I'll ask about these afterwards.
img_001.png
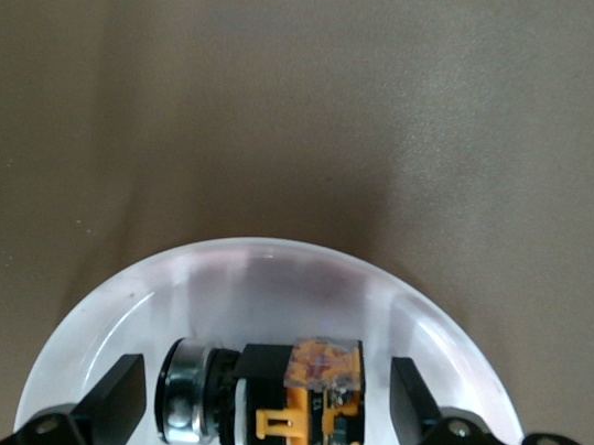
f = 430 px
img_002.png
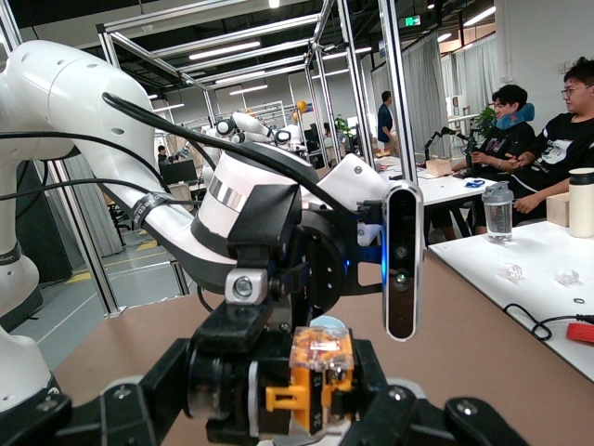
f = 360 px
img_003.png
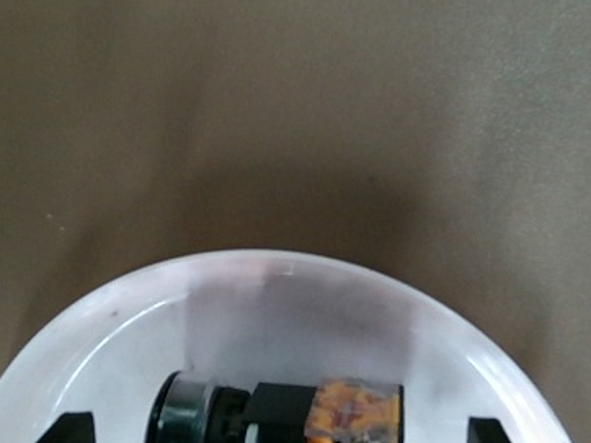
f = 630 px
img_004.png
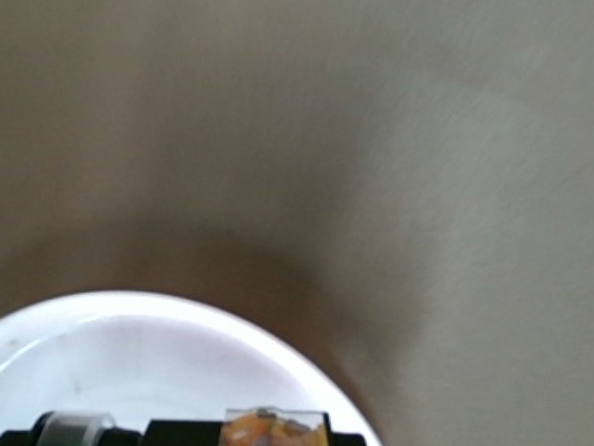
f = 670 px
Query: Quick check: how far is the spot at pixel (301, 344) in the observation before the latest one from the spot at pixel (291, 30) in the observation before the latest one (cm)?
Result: 8.9 cm
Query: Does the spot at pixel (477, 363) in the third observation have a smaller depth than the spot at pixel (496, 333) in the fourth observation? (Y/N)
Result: Y
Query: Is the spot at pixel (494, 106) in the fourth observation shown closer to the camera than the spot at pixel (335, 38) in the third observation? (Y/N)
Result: N
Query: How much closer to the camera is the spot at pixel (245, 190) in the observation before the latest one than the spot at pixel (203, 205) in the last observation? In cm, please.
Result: 3.3 cm
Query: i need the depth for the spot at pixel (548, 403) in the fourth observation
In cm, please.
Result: 22.3 cm
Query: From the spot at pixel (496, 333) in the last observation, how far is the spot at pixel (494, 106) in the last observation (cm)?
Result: 7.2 cm
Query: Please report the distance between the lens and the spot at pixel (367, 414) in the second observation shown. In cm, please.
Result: 10.1 cm
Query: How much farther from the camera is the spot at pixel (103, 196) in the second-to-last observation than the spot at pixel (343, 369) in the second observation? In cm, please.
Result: 6.7 cm
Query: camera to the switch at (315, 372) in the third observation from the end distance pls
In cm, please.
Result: 12.9 cm
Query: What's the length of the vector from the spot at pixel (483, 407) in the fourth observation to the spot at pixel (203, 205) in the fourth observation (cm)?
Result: 11.3 cm
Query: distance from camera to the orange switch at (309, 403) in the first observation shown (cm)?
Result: 12.8 cm
